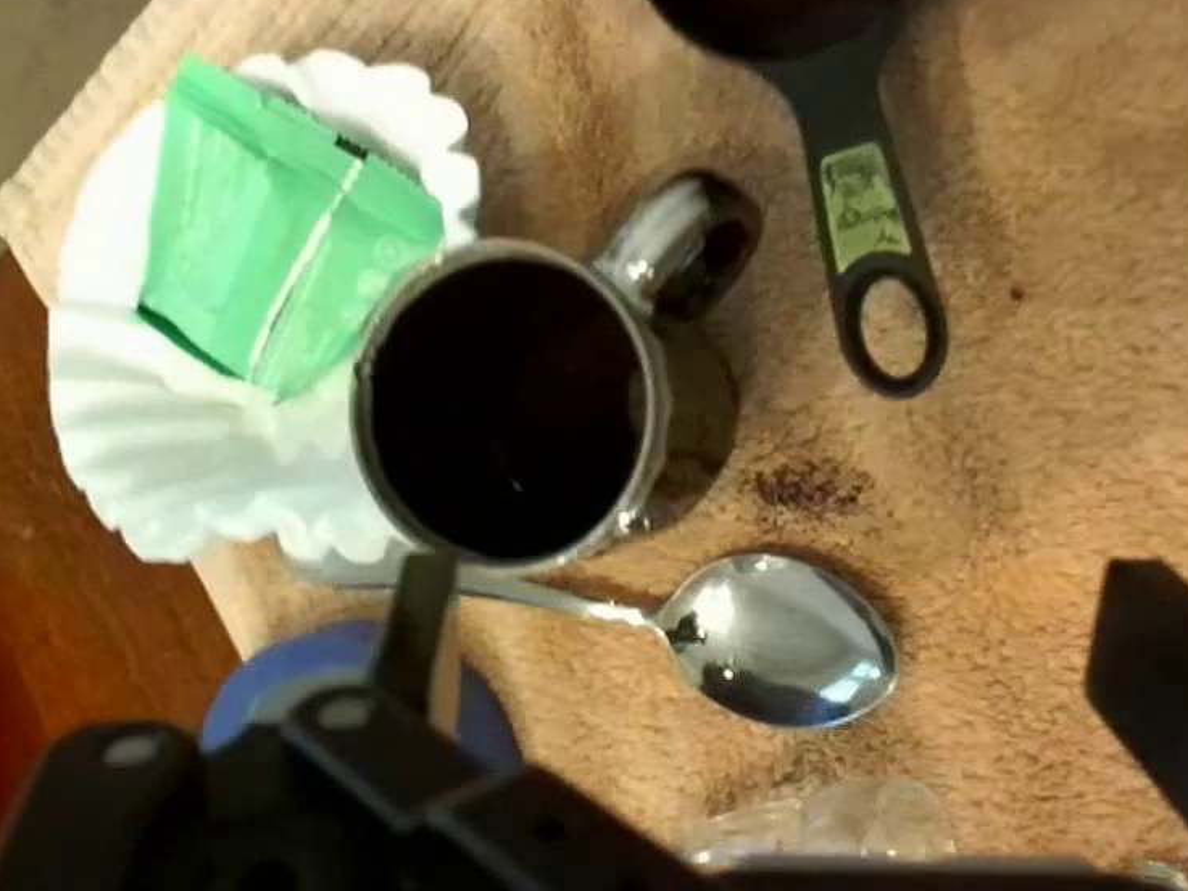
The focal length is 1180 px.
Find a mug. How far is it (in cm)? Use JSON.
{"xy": [542, 374], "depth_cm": 29.5}
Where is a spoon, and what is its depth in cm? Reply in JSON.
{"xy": [777, 637], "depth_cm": 30.0}
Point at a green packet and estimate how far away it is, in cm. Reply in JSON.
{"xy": [299, 226], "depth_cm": 33.8}
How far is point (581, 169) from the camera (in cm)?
34.0
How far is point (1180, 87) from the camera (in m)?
0.273
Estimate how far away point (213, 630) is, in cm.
40.7
